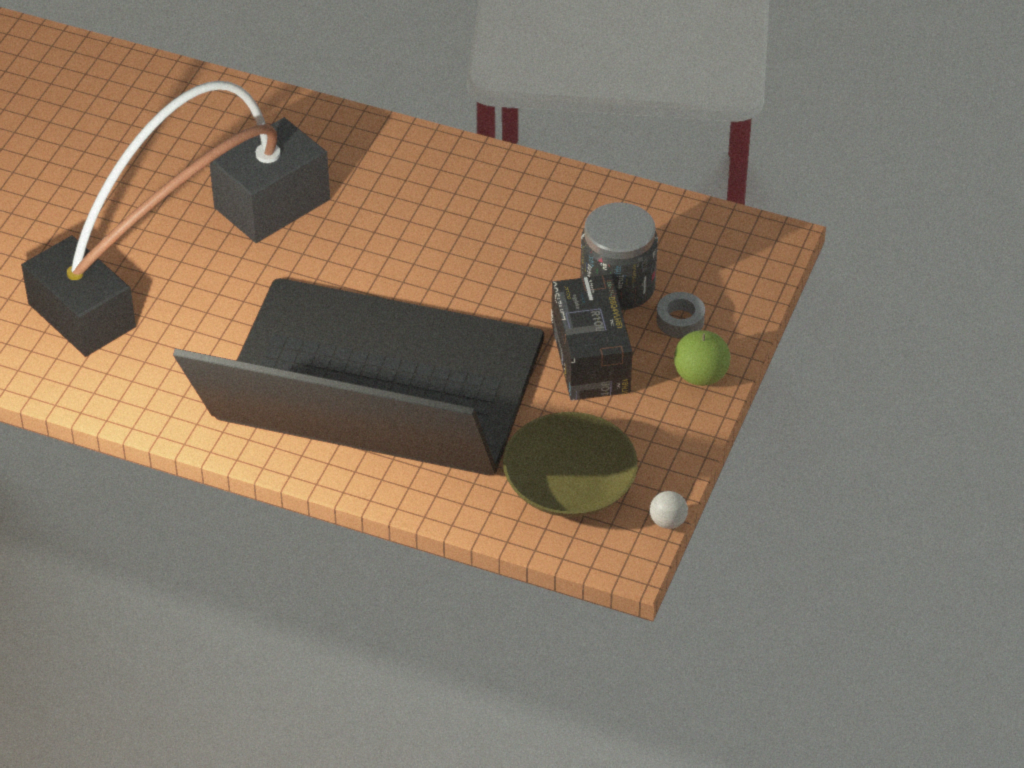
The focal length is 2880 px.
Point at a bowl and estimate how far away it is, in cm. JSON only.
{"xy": [570, 463], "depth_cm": 310.0}
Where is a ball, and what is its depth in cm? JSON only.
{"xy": [668, 510], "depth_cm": 301.5}
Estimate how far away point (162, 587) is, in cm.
419.3
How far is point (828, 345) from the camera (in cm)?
451.9
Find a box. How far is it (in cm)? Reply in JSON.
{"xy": [591, 337], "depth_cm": 313.7}
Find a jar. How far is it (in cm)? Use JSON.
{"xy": [621, 251], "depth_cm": 318.8}
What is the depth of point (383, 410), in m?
2.961
